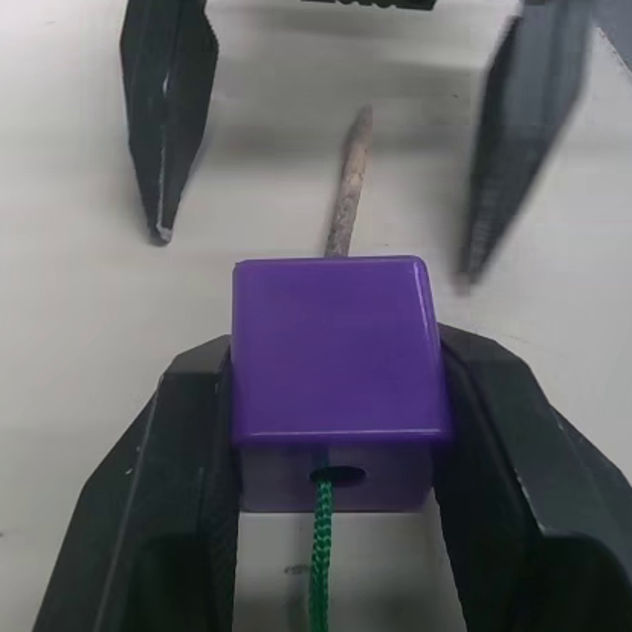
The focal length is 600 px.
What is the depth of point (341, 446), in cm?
7.4
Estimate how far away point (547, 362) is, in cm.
11.0
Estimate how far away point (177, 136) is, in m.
0.124
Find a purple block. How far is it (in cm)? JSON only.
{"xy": [338, 373], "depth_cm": 7.8}
